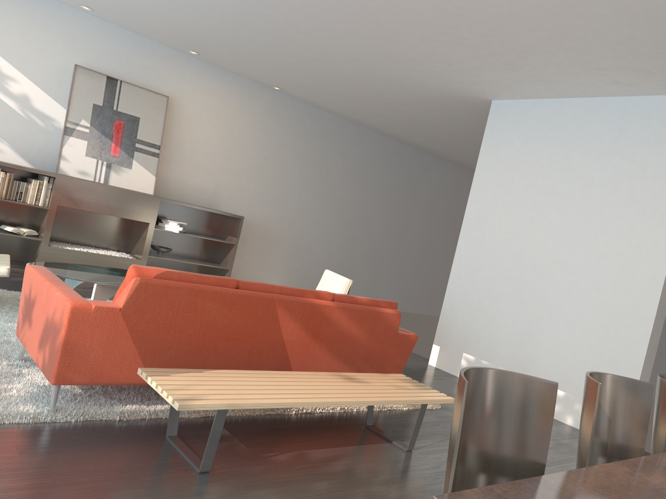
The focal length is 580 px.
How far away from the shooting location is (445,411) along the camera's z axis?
4.84 m

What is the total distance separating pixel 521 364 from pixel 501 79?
2.90m

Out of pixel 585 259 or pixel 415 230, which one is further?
pixel 415 230

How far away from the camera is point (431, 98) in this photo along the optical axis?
23.6 feet

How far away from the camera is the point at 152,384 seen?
9.14ft

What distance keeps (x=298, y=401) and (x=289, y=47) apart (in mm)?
4617

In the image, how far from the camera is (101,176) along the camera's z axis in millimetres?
7107

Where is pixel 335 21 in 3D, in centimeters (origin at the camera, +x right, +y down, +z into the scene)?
(3, -206, 532)

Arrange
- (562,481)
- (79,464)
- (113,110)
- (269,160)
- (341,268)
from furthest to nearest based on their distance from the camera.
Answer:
(341,268) → (269,160) → (113,110) → (79,464) → (562,481)

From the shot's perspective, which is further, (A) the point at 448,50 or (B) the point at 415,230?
(B) the point at 415,230

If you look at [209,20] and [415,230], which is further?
[415,230]

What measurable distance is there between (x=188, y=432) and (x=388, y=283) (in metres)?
8.16

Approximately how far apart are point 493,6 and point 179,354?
10.8 ft

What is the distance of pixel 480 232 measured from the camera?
255 inches

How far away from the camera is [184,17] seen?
6.26m

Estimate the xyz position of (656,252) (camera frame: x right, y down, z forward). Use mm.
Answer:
(2836, 70, 5055)

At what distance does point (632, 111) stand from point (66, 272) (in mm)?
5193

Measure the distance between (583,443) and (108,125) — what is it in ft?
21.9

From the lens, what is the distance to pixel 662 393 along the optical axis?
8.22 ft

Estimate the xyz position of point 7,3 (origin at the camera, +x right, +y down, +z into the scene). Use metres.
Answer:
(-3.67, -2.72, 6.50)

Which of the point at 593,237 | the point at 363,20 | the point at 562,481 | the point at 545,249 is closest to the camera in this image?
the point at 562,481

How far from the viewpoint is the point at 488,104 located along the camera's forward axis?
6.84 meters

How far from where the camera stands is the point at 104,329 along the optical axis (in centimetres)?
293
